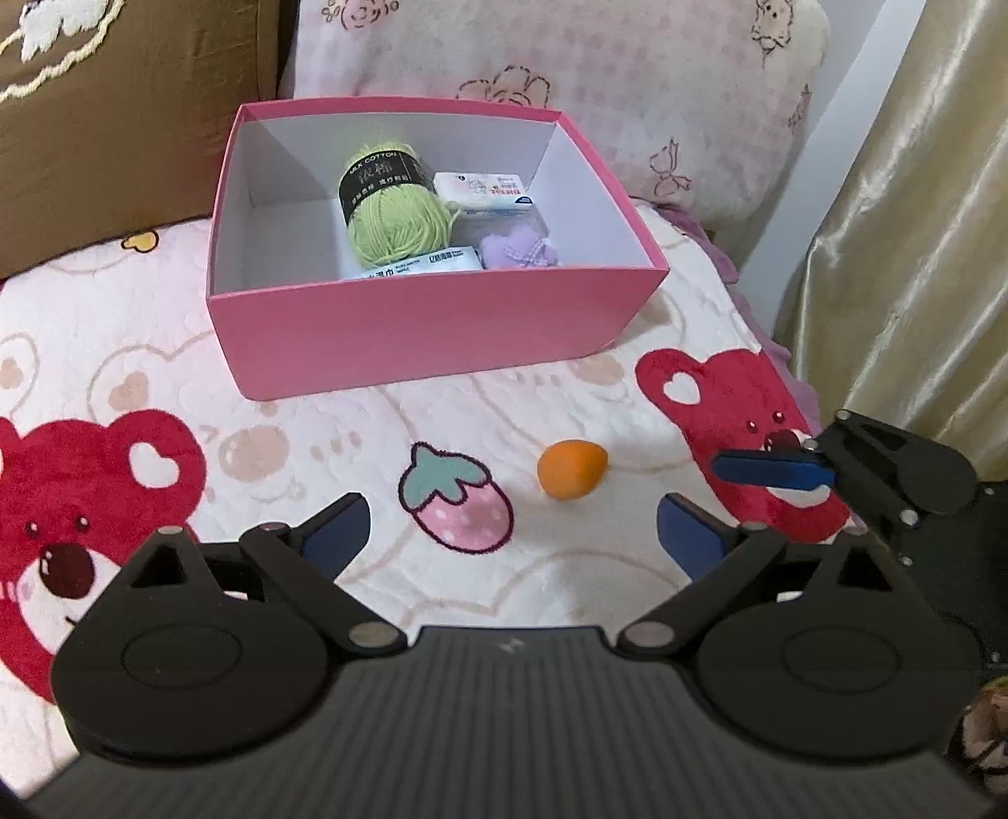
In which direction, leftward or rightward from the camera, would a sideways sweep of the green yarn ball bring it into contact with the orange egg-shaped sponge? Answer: Rightward.
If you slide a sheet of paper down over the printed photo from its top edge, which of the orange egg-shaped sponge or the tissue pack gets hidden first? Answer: The tissue pack.
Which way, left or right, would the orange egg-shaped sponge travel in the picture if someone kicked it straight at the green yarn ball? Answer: Left.
